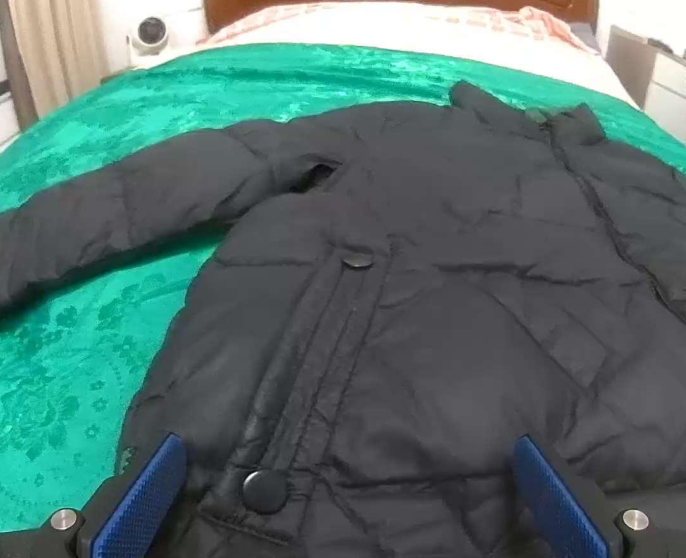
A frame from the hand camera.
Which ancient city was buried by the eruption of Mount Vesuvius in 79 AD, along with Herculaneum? Pompeii was buried by that eruption.
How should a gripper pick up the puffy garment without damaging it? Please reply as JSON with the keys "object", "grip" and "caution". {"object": "black puffer jacket", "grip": "Pinch a thick fold of the fabric gently and lift slowly", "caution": "Avoid pulling on the buttons or zipper, and don't snag the thin outer fabric"}
How far is the black puffer jacket seen at x=414, y=296 from where the picture was taken? Tell me briefly. Roughly 17.3 centimeters from the viewpoint.
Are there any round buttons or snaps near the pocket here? Yes, there are two dark round ones, one at each end of the pocket.
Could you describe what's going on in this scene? A black puffer jacket is spread out on a bed with a shiny green cover. Two gripper fingers with blue pads reach in from the bottom of the view. Behind the bed's pillow end there is a brown headboard, with a beige curtain off to the left.
